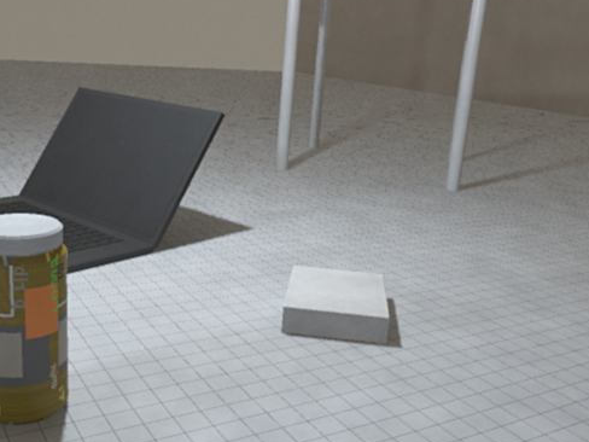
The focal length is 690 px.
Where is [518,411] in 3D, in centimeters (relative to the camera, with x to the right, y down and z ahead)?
(19.2, 16.3, 59.5)

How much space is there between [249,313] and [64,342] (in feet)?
0.871

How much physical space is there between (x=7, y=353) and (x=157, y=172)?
0.516 meters

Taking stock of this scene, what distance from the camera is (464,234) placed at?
1.145 m

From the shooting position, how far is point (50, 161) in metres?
1.113

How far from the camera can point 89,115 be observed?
1.112 m

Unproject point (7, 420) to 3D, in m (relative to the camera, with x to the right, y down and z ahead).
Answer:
(-0.211, 0.147, 0.499)

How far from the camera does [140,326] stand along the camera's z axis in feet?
2.276

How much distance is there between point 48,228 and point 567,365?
0.511 metres

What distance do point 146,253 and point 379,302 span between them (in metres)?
0.339

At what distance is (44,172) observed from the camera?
3.637 feet

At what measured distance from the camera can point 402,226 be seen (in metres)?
1.166

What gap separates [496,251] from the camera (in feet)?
3.492

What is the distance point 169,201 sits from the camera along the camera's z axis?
0.937 meters

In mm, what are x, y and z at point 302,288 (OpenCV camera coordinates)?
(9, 74, 756)

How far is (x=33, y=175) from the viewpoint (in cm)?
111.9

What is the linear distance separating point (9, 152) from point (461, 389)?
48.20 inches
